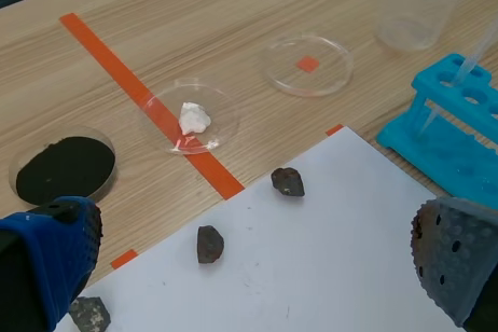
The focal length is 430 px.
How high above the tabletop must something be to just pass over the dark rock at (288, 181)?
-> 1.9 cm.
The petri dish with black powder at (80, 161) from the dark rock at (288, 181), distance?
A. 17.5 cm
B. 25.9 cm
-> A.
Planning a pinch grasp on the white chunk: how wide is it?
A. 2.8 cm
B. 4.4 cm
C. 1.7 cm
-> A.
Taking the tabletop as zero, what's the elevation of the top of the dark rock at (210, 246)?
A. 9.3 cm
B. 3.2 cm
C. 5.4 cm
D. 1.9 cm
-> D.
